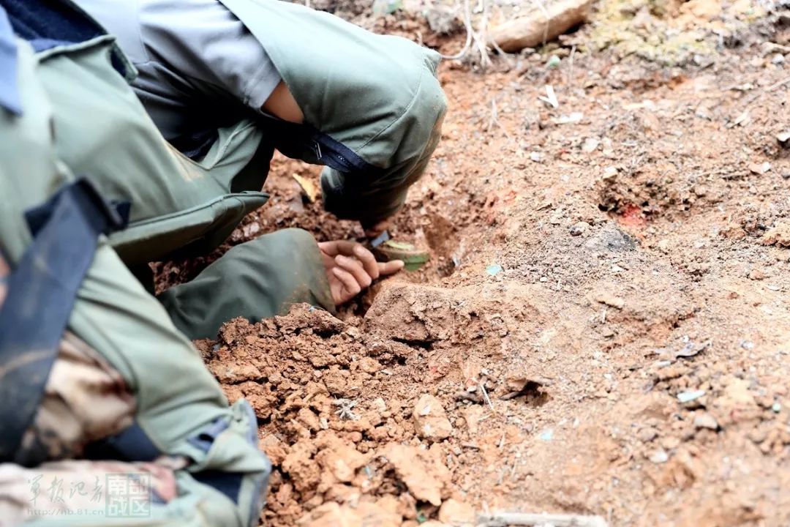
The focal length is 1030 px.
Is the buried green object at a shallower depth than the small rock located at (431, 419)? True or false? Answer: False
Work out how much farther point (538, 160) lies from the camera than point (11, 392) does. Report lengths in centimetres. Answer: About 58.1 centimeters
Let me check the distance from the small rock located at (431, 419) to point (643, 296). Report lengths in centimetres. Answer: About 25.5 centimeters
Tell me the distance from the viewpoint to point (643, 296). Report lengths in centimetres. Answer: About 106.7 centimeters
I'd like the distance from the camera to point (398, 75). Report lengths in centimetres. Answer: About 112.4 centimeters
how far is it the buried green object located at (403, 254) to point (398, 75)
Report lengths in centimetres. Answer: About 31.5 centimeters
